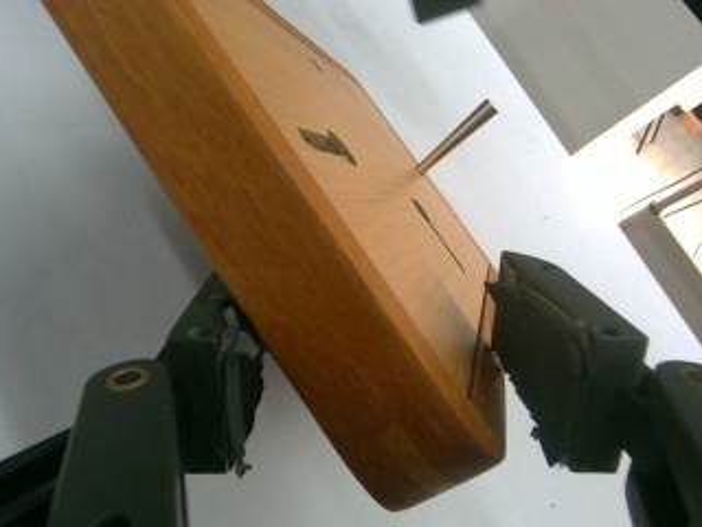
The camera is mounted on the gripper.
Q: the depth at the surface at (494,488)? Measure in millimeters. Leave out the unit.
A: 184
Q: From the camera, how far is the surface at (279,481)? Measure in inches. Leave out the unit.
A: 5
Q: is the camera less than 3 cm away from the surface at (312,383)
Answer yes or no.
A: No.
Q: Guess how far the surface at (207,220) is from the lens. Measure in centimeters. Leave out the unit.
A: 7
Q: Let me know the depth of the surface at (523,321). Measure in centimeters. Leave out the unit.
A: 9
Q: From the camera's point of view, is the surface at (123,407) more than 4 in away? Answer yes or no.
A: No.
